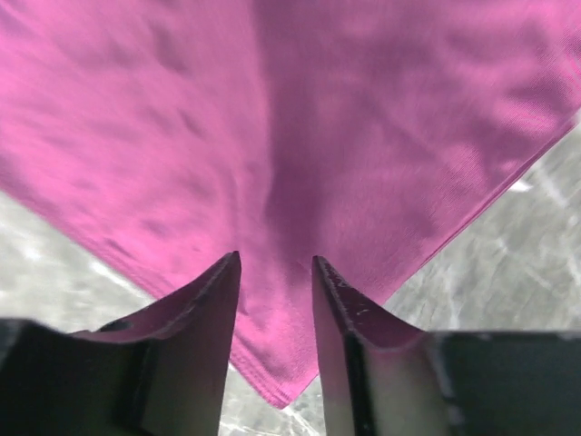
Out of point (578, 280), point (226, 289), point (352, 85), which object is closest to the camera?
point (226, 289)

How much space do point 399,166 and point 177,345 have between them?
0.481 feet

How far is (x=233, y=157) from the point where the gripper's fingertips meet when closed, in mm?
63

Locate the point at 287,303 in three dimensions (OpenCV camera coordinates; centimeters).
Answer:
(-0.1, 4.8, 20.4)

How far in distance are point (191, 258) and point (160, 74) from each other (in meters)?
0.10

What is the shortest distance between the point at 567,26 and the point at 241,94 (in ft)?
0.50

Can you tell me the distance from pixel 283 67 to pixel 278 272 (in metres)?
0.11

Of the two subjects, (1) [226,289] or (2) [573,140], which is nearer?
(1) [226,289]

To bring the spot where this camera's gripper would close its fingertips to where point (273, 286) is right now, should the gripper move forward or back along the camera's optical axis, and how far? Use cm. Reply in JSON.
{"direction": "forward", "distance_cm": 5.1}

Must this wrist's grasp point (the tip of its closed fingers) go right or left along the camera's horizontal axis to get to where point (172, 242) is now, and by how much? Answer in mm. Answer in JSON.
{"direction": "left", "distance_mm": 58}

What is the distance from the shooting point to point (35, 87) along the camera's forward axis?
0.17m

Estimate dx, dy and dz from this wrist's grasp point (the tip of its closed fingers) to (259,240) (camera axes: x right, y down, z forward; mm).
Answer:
(-10, -7, 44)

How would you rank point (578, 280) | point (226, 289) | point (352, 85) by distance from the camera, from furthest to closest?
point (578, 280)
point (352, 85)
point (226, 289)

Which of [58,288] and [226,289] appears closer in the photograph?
[226,289]

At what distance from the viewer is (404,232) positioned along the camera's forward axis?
0.19 m

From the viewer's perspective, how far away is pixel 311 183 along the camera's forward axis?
184 mm

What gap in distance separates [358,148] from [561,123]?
0.329ft

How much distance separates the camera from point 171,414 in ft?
0.23

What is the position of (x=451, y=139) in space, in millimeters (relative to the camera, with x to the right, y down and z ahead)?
(81, -40, 176)

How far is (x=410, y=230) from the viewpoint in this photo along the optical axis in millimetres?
190

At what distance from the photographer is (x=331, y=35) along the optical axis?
165mm

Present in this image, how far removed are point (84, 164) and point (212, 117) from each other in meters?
0.07

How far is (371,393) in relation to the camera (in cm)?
5.3

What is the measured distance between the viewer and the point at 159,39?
0.17 m

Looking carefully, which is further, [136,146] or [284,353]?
[284,353]

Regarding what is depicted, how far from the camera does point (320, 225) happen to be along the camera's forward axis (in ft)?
0.62

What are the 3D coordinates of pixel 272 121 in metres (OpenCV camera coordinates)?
(-0.008, -0.049, 0.176)
